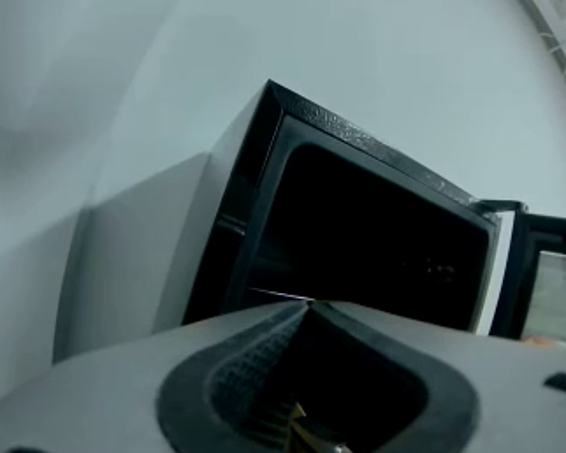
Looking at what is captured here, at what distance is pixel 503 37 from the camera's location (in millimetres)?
850

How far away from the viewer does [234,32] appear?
0.448 m

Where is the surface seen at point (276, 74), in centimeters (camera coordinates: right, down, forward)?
(-1.7, -31.8, 49.7)

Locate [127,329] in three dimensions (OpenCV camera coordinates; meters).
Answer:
(-0.283, 0.198, 0.459)

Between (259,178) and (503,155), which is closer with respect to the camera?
(259,178)

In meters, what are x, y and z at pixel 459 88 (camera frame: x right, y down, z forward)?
(0.624, -0.461, 0.727)

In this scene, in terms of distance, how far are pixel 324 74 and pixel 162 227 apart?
1.564ft

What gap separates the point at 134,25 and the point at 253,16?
0.252 meters

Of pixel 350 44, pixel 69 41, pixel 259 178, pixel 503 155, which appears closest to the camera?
pixel 259 178

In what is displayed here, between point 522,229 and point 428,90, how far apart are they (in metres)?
0.600

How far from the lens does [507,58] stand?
86.6 cm

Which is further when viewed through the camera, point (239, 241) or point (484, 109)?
point (484, 109)

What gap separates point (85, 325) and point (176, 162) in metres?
0.344

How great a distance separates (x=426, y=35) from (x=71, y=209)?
3.392 feet

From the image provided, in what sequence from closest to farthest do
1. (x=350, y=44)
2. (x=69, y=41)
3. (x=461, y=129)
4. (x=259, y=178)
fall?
(x=259, y=178), (x=69, y=41), (x=350, y=44), (x=461, y=129)

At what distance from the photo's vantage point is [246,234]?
7.02 inches

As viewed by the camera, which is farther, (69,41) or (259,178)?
(69,41)

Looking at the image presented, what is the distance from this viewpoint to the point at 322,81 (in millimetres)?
539

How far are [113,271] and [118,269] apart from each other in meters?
0.010

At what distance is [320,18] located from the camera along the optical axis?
0.508 m

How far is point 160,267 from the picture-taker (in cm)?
47.1

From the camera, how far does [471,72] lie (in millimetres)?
751

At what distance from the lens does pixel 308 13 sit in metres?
0.496
